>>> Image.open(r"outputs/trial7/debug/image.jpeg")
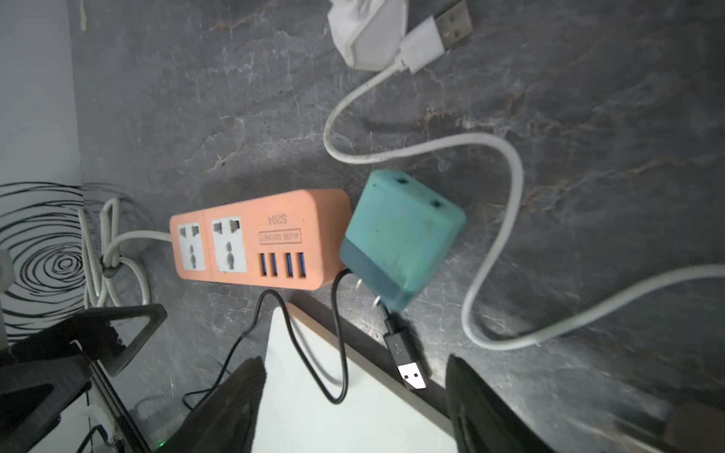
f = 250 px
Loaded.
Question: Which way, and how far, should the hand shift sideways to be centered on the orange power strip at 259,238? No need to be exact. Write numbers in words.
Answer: Left by six centimetres

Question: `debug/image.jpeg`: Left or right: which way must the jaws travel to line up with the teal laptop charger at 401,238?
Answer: Right

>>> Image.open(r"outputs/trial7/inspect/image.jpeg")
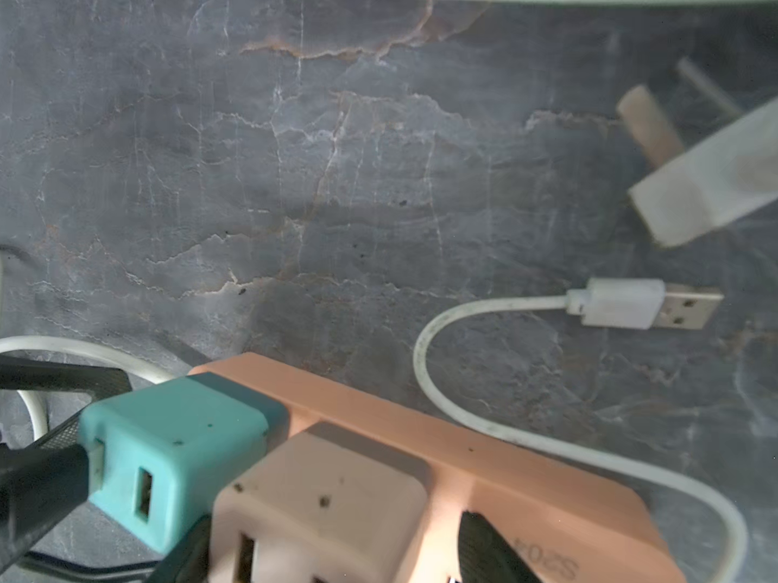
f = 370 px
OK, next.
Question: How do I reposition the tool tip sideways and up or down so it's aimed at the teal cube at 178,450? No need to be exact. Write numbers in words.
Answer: Left by four centimetres; up by two centimetres

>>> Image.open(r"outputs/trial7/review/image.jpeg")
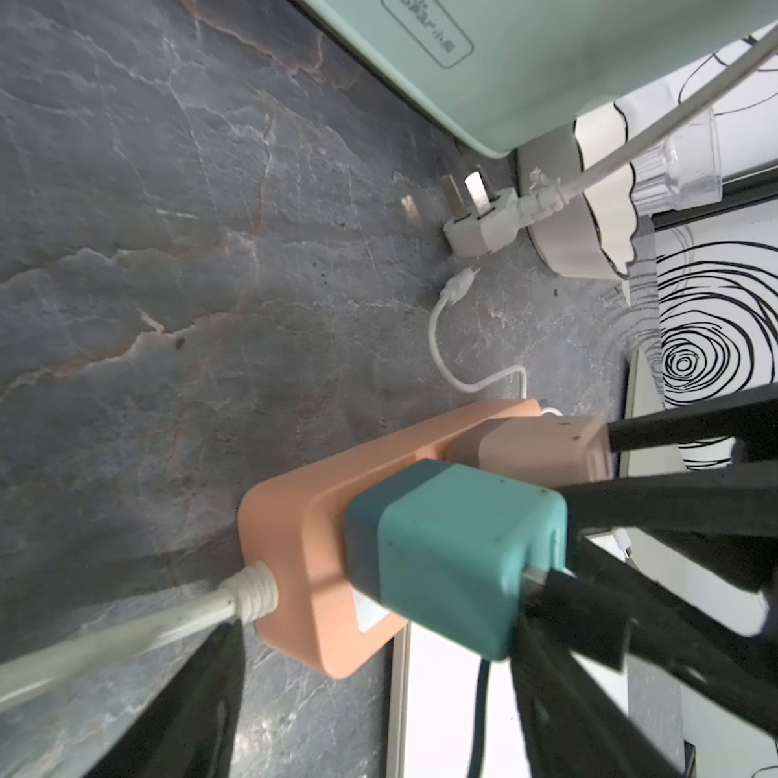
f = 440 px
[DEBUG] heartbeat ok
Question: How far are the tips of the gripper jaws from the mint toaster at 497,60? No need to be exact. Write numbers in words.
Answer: Nineteen centimetres

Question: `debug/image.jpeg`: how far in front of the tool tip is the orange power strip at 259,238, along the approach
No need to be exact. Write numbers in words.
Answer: Seven centimetres

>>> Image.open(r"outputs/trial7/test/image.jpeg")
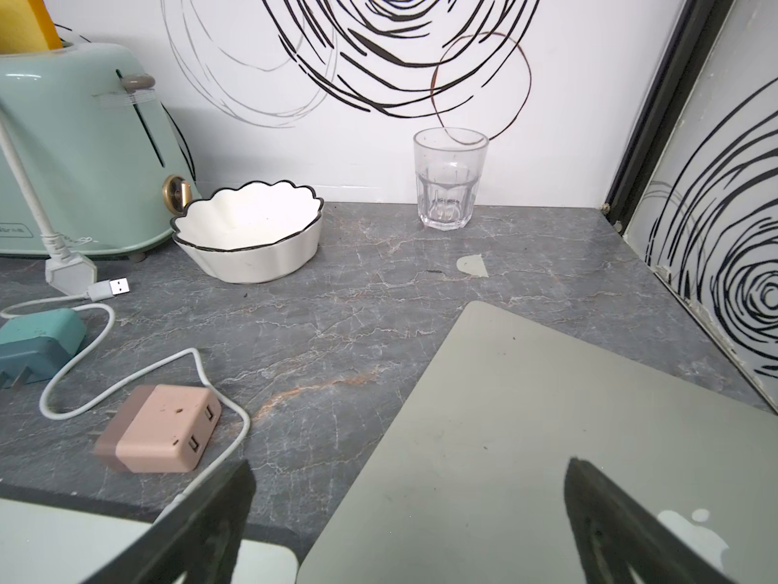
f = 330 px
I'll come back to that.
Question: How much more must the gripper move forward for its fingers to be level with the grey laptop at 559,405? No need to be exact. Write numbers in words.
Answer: Nine centimetres

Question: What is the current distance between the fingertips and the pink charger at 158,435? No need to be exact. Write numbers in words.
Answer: Sixteen centimetres

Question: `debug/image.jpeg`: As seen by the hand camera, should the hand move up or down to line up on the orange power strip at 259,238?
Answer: Up

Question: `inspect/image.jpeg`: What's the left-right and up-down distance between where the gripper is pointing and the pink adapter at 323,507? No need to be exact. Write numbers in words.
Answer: Left by one centimetre; up by two centimetres

